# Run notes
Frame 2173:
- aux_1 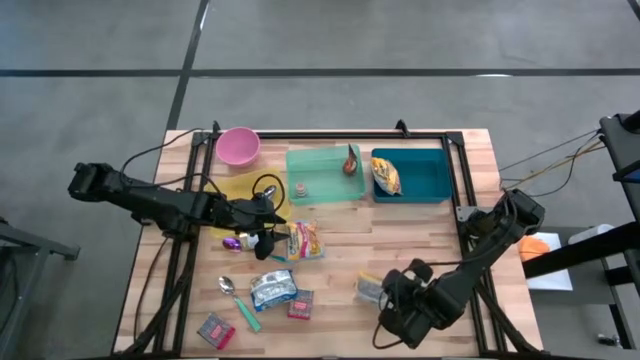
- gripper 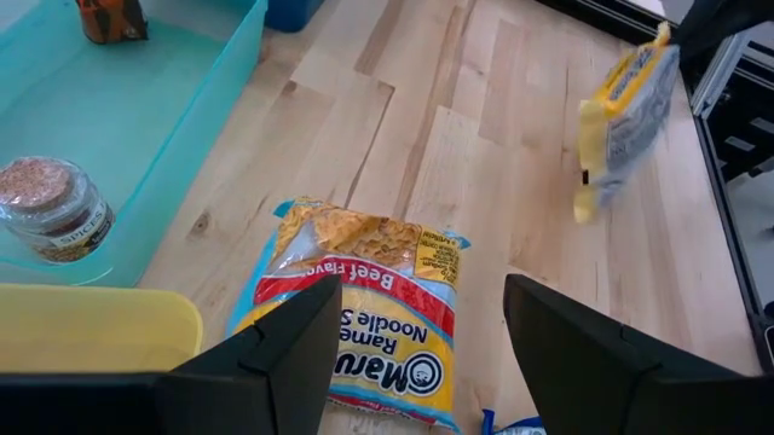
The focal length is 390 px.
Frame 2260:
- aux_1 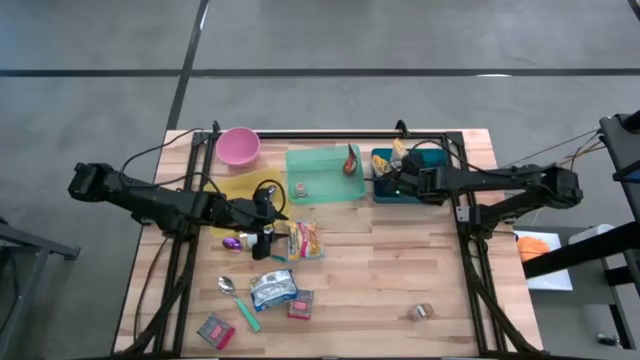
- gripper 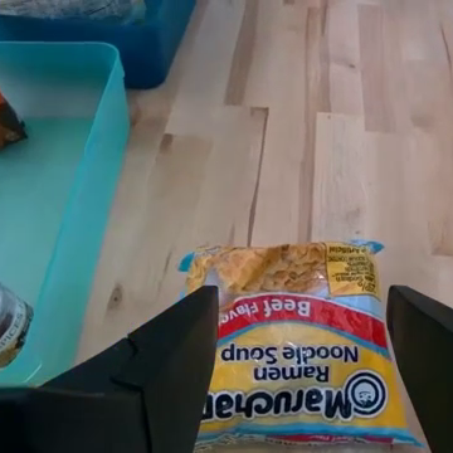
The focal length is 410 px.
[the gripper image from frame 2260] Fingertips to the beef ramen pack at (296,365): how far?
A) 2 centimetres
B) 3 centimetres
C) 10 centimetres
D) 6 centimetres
C

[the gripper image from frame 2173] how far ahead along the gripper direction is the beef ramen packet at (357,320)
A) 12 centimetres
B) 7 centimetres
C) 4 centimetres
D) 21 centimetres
B

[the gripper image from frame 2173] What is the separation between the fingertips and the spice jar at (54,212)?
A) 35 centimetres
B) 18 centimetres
B

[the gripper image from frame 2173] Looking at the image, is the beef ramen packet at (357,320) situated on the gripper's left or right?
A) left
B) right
A

